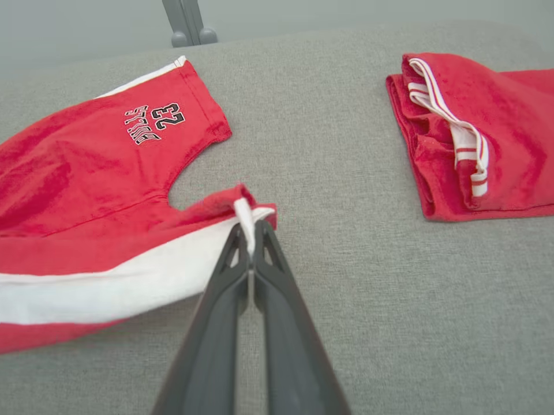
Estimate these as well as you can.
**Question:** What distance is the spot at pixel x=385, y=287 from the camera at (cm)? Roughly is fine. Reply in plain English.
**Answer:** 23 centimeters, roughly.

**Question:** Estimate how far the spot at pixel x=57, y=104 lies from the spot at pixel x=478, y=168 in the physical scene. I need it in cm. Roughly is fine. Reply in plain English.
**Answer:** Approximately 45 centimeters.

**Question:** Can you measure the spot at pixel x=385, y=287 to the spot at pixel x=404, y=227 (cm)? Roughly is fine. Reply in plain English.
**Answer:** approx 5 centimeters

**Question:** farther from camera: the spot at pixel x=478, y=168 than the spot at pixel x=57, y=104?
**Answer:** no

**Question:** distance from the spot at pixel x=356, y=186 to the spot at pixel x=15, y=196 (cm)? Roughly is fine. Reply in plain English.
**Answer:** Around 32 centimeters.

**Question:** how far away is the spot at pixel x=404, y=227 from the camera in this shot
I need it in cm. Roughly is fine. Reply in plain English.
**Answer:** The depth is 25 centimeters.

